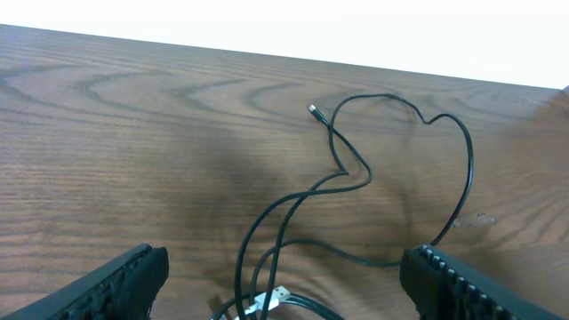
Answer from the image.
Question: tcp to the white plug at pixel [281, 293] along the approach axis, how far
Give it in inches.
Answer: 4.9 inches

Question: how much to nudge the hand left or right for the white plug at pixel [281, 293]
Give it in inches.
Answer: Left 0.2 inches

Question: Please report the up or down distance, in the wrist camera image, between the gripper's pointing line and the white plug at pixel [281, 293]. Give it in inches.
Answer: Down 6.6 inches

